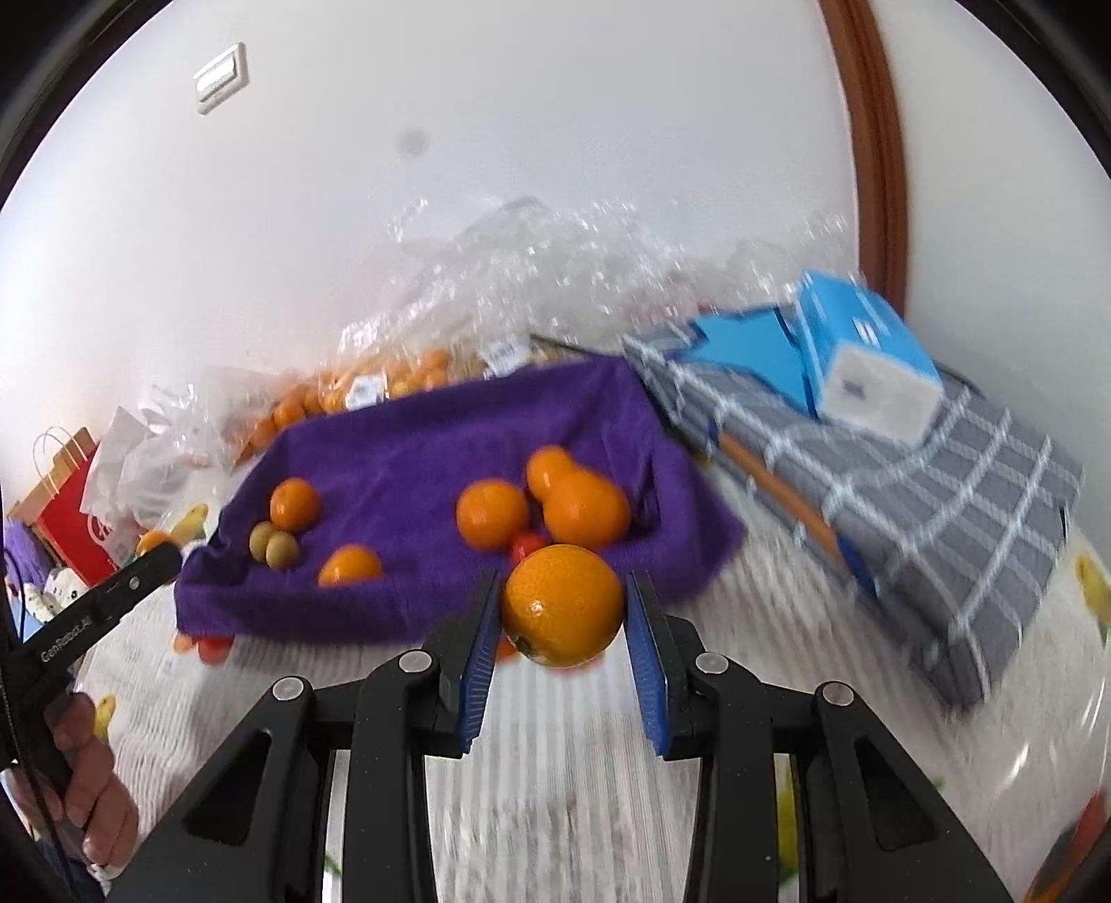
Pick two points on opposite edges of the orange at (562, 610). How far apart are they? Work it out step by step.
Actual size ≈ 3.3 cm
Edges: (562, 544), (562, 667)
Apparent size = 667 - 544 = 123 px
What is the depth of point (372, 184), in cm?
37.6
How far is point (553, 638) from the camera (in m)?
0.102
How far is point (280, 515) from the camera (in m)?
0.265
